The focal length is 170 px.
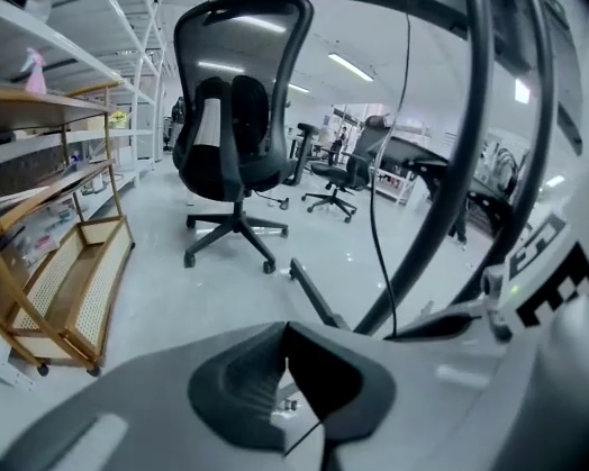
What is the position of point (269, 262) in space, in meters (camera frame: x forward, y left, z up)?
(0.772, 0.117, -0.126)

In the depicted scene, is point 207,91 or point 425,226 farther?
point 207,91

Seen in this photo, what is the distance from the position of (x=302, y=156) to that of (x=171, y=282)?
0.788 meters

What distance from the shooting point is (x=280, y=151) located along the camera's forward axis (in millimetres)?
534

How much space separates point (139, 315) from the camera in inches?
16.48

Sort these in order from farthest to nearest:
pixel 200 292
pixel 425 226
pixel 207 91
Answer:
pixel 200 292 > pixel 207 91 > pixel 425 226

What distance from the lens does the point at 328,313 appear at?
1.714 feet

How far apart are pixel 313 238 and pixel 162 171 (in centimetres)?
242.5

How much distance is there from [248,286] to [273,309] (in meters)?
0.155

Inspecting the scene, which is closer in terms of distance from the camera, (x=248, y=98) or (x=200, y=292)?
(x=248, y=98)

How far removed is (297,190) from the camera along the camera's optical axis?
2.323m

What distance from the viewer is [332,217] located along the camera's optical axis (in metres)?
1.726

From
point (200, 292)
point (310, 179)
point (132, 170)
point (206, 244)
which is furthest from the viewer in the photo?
point (310, 179)

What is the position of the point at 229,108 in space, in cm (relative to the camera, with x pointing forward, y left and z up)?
(43.4, 19.4, 39.8)

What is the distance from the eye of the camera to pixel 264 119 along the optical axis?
18.84 inches

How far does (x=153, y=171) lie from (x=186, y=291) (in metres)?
2.467

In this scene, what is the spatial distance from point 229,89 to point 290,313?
0.811 meters

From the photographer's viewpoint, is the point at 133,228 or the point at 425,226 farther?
the point at 133,228

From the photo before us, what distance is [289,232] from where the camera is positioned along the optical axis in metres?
1.234

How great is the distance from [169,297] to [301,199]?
1.718 metres

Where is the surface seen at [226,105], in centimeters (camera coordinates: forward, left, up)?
(42.7, 20.3, 40.8)

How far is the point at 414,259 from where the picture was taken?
0.954 feet

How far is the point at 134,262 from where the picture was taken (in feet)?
1.964
